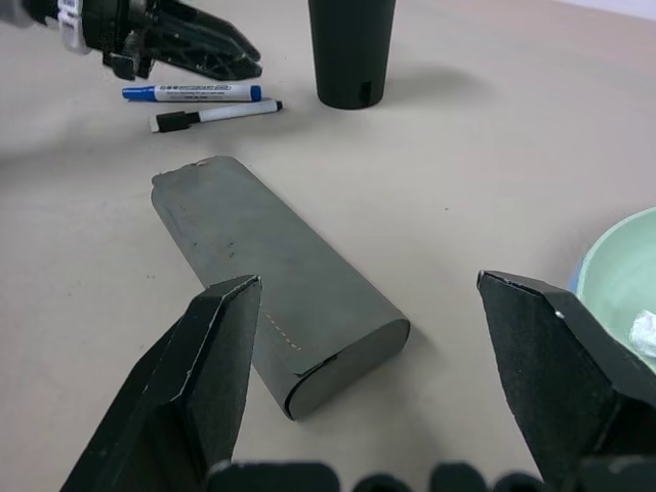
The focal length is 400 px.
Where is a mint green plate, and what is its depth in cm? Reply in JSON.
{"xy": [616, 287], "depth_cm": 16.9}
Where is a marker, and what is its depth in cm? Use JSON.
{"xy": [169, 122], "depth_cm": 29.2}
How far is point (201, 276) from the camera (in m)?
0.177
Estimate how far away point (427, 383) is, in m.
0.153
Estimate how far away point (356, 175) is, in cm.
25.6
